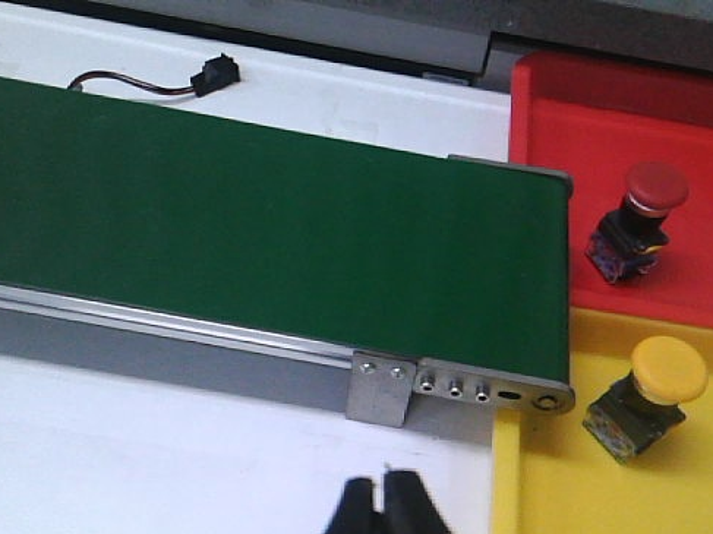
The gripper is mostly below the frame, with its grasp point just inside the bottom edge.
Operator: The red-capped button located at 659,189 — how much sideways and how much up or down to line up?
Robot: right 164 mm; up 0 mm
Operator: Horizontal alignment with the yellow-capped button located at 668,369 requires moving which way, left or right?
Robot: right
Operator: What's the approach distance from the fingertips to the red-capped button located at 659,189?
Robot: around 339 mm
Operator: How far must the end effector move forward until its tips are level with the yellow-capped button located at 668,369?
Robot: around 234 mm
